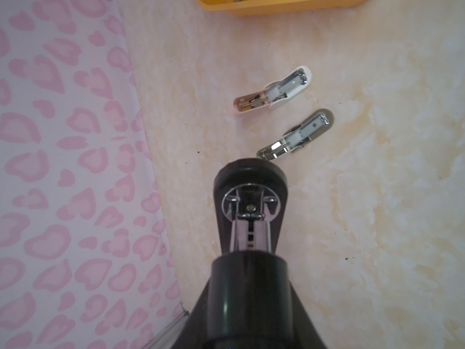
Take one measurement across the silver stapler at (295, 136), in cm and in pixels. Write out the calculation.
Physical size ≈ 2.7 cm
Opposite edges: (290, 129), (302, 146)
Size in pixels = √((302 - 290)² + (146 - 129)²) = 21 px
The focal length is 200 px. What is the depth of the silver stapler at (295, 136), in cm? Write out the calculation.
Distance from the camera = focal length · physical size / size in pixels = 200 · 2.7 / 21 = 25.7 cm
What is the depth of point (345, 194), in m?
0.26
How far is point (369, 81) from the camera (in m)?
0.22
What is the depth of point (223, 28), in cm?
31.4
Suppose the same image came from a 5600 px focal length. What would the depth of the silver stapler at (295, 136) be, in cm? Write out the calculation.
Distance from the camera = focal length · physical size / size in pixels = 5600 · 2.7 / 21 = 720.0 cm
